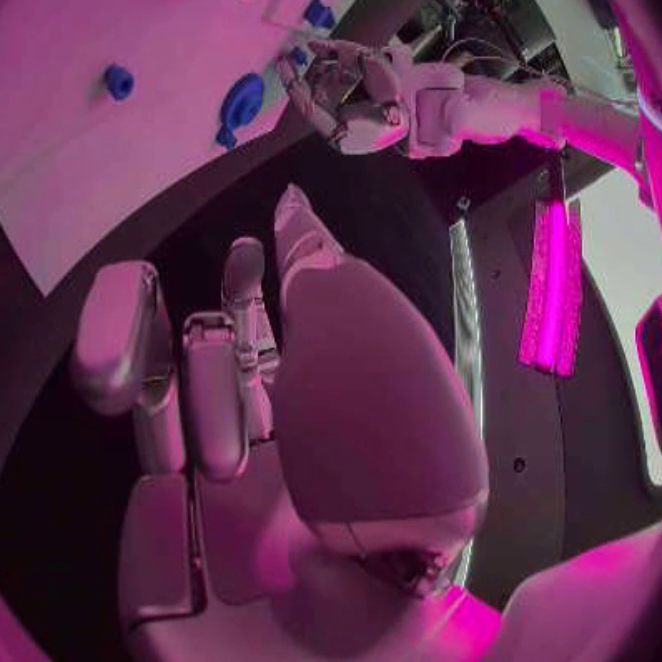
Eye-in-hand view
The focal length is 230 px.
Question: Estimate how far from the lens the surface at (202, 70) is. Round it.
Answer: approx. 4 in

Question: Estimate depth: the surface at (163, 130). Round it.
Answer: approx. 5 in

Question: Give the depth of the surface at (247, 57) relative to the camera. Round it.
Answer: approx. 5 in

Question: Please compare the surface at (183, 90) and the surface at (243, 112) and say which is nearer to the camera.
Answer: the surface at (183, 90)

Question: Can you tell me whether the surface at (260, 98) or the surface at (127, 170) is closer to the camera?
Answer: the surface at (127, 170)

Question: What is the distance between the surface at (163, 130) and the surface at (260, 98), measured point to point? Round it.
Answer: approx. 5 in

